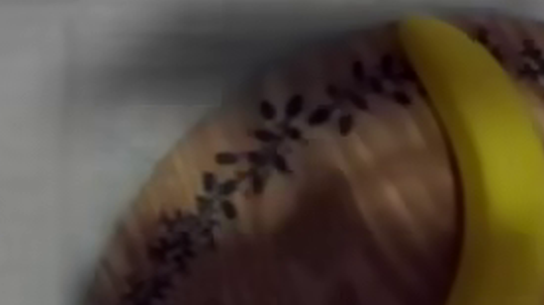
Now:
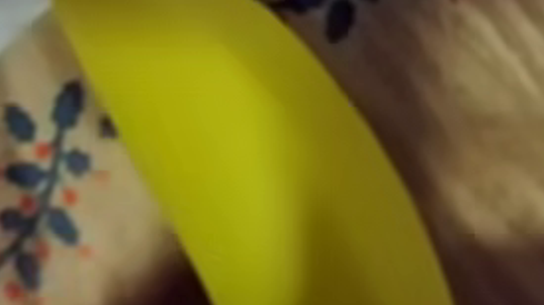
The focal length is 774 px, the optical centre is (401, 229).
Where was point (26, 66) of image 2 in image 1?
[273, 84]
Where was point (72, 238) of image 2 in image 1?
[283, 171]
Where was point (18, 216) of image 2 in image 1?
[256, 156]
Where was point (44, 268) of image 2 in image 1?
[265, 184]
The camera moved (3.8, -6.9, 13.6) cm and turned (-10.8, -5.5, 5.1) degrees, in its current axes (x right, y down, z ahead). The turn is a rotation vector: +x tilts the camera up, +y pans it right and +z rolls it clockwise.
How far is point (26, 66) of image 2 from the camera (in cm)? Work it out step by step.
In image 1: (273, 84)
Lens distortion: too large to triangulate
Depth by eye: about 12.0 cm
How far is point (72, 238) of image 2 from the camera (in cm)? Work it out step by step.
In image 1: (283, 171)
Lens distortion: too large to triangulate
Depth by eye: about 12.6 cm
